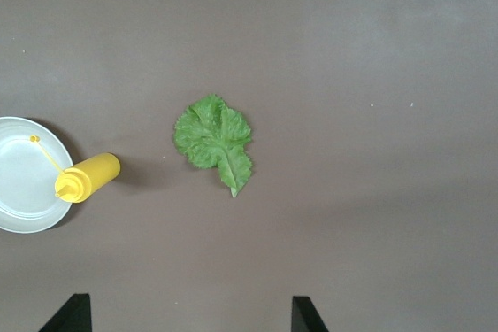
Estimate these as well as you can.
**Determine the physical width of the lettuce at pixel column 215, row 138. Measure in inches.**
Looks like 5.7 inches.

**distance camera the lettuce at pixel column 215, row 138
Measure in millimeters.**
It's 557 millimeters away.

